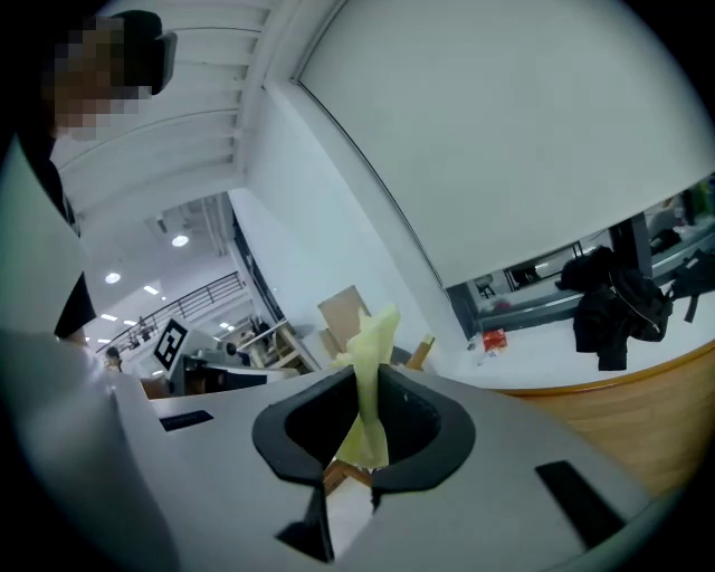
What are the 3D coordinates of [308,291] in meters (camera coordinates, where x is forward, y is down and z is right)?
(1.445, 0.058, -0.490)

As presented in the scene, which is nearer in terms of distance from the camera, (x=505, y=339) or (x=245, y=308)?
(x=505, y=339)

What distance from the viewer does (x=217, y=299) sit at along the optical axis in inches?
208.05

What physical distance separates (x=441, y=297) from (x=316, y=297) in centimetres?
98.5

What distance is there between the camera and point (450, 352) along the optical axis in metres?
0.726

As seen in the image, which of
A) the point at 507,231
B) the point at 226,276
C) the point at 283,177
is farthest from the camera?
the point at 226,276

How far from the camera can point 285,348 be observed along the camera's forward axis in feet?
7.143

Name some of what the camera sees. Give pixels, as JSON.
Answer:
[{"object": "cloth", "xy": [371, 358]}]

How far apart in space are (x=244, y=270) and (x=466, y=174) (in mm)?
6983

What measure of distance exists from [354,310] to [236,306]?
6841mm

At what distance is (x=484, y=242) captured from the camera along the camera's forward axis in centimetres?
58.3

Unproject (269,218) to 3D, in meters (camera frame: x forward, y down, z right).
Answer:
(1.441, -0.637, -0.912)

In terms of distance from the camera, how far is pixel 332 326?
1.358m

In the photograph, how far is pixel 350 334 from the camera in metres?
1.188

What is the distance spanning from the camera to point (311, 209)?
933mm

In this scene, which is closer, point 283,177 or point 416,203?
point 416,203

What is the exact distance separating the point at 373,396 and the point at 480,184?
736mm

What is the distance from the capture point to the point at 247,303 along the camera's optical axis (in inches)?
234.55
